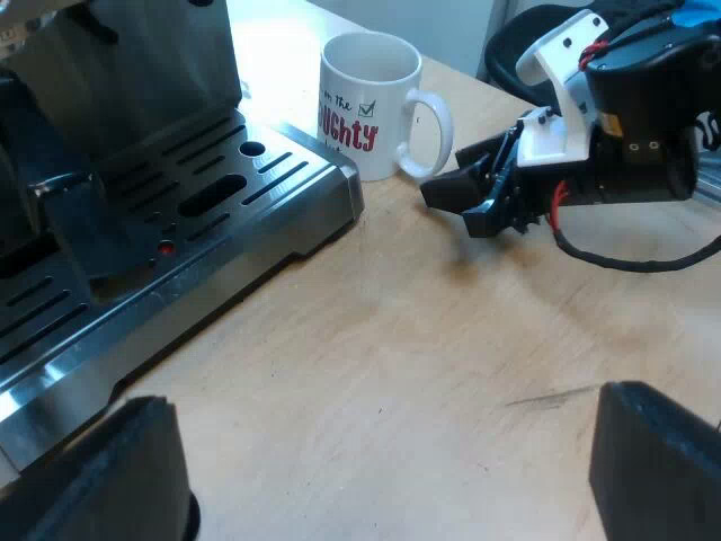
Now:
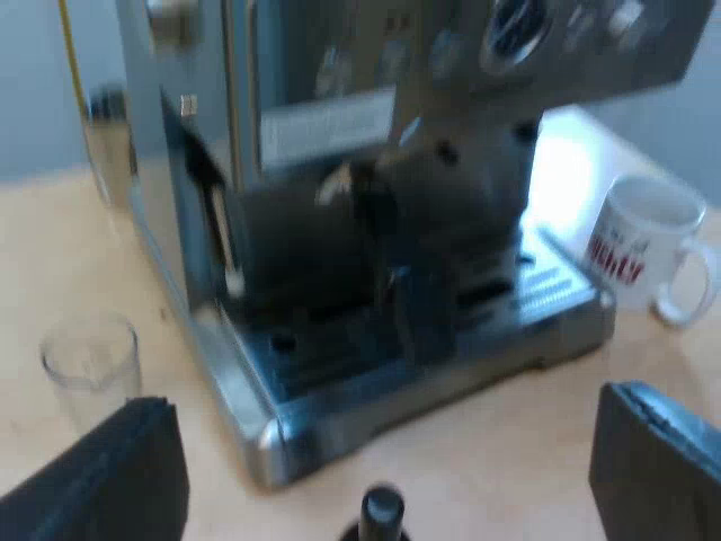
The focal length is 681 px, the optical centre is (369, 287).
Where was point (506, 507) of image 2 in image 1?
[293, 418]
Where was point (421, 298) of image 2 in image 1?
[86, 210]
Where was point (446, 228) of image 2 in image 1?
[153, 131]
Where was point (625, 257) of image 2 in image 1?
[357, 123]
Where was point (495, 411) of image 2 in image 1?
[261, 322]
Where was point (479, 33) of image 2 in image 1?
out of view
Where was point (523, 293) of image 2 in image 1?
[257, 187]
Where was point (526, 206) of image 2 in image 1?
[239, 87]
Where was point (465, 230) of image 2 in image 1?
[177, 130]
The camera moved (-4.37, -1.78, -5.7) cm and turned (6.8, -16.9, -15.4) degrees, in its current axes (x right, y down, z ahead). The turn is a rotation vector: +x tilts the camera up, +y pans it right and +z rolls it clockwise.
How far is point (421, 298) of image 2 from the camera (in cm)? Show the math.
Same point in image 1: (86, 210)
Lens distortion: small
With the camera's turn undone = (86, 210) rotated by (-6.8, 16.9, 15.4) degrees = (318, 252)
Disparity in x = 318 - 421 = -103 px
Pixels from centre = 318 - 369 = -51 px
Depth = (focal length * move right - pixels from centre * move ahead) / disparity = (681 * (-4.37) - (-51) * (-5.7)) / (-103) = (-2975.97 - 290.7) / (-103) = -3266.67 / (-103) = 31.7 cm
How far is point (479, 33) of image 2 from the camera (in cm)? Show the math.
Same point in image 1: out of view, so can't triangulate
Depth by eye ≈ 31.8 cm
